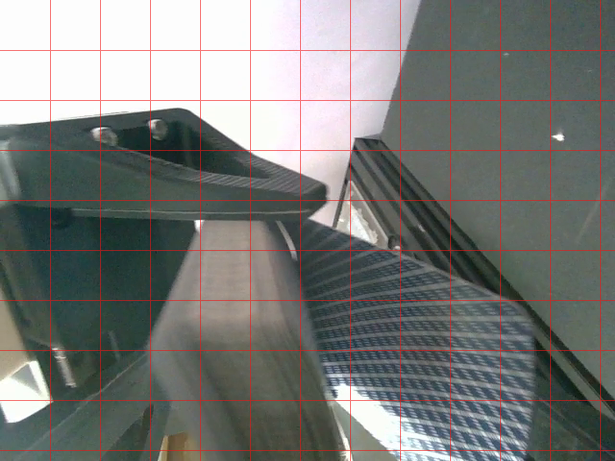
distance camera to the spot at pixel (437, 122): 0.385 m.
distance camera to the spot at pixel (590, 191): 0.231 m.
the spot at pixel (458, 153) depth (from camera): 0.353 m.
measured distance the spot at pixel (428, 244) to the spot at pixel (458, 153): 0.099 m.
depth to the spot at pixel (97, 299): 0.117 m.
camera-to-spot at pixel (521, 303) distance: 0.281 m.
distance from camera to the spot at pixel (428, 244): 0.398 m.
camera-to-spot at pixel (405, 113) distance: 0.447 m.
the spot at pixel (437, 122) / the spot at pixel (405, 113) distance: 0.070 m.
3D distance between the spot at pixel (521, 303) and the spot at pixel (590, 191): 0.095 m.
